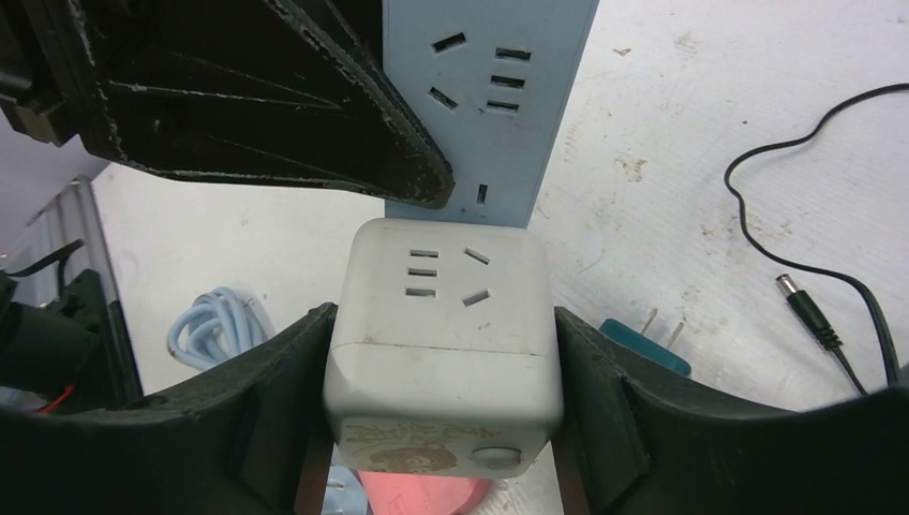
Would a ruler show the white cube plug as wider than 10 cm? Answer: no
What distance separates the white cube plug from the camera, in centimeters? Tell me briefly. Answer: Looks like 10.5 cm.
